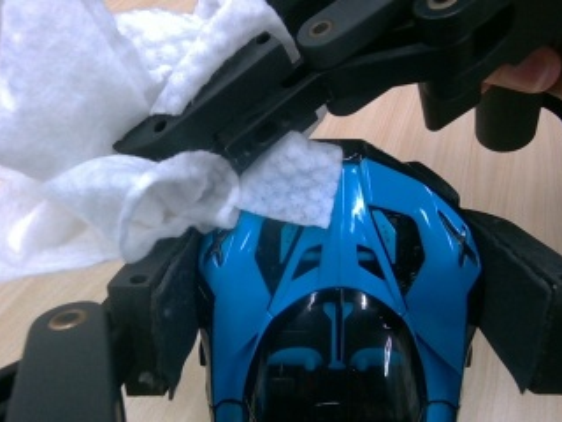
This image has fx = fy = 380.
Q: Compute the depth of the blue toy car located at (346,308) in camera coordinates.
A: It's about 7.4 cm away.
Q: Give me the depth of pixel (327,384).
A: It's 7.5 cm away.
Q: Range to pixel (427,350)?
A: Looks like 7.7 cm.
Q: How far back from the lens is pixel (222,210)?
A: 8.9 cm from the camera.
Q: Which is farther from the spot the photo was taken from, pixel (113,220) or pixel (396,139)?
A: It's pixel (396,139).
